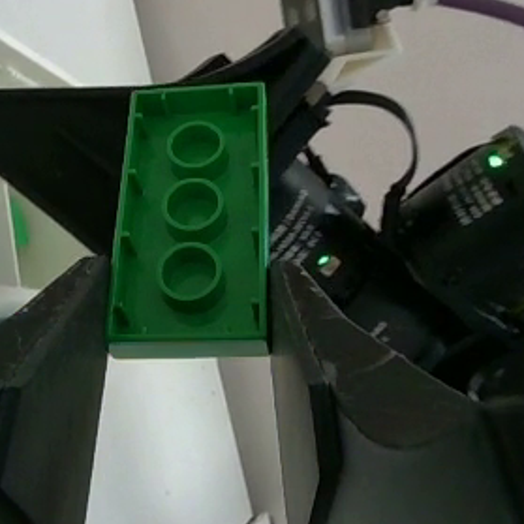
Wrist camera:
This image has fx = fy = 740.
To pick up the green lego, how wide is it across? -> Maybe 30 millimeters.
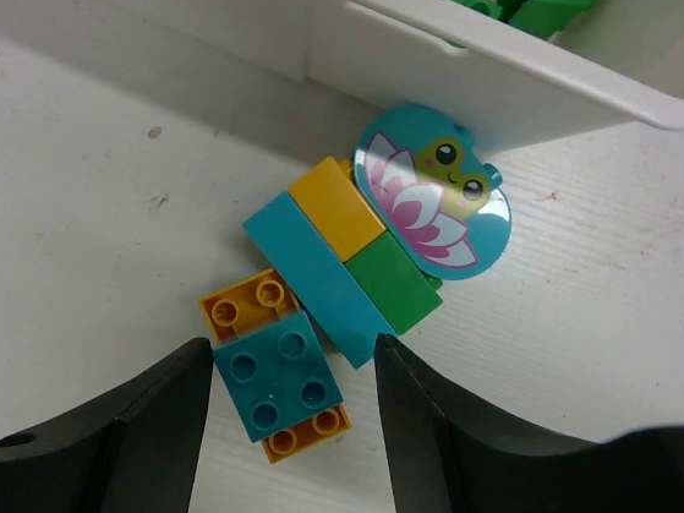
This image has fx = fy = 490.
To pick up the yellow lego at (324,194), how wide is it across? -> Maybe 19 millimeters.
